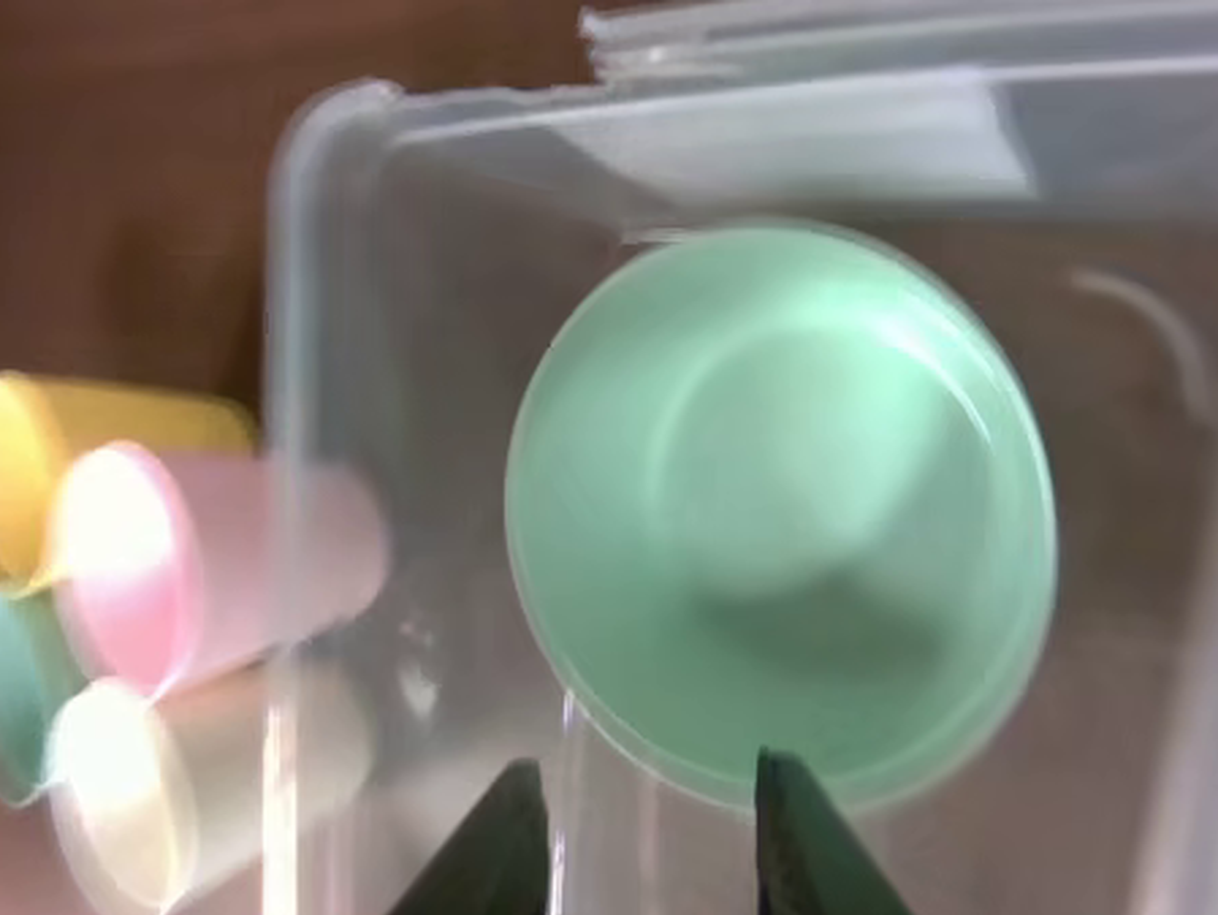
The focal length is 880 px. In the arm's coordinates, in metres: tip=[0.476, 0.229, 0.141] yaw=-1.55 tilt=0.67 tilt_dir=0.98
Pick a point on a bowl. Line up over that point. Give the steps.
Bowl: at (779, 517)
Spot straight below the gripper: (934, 608)
Error right in the image ≈ -0.037 m
Error up in the image ≈ 0.019 m
Image right, in the arm's axes = (cos(yaw), sin(yaw)) = (cos(-1.55), sin(-1.55)) = (0.021, -1.000)
Image up, in the arm's axes = (-sin(yaw), cos(yaw)) = (1.000, 0.021)
Move = error right × image right + error up × image up = -0.037 × (0.021, -1.000) + 0.019 × (1.000, 0.021) = (0.018, 0.037) m
Goal = tip + move = (0.476, 0.229) + (0.018, 0.037) = (0.494, 0.266) m
Distance to move = √(0.018² + 0.037²) = 0.041 m
Lined up already (within 0.02 m)? 0.041 ≥ 0.02, so no
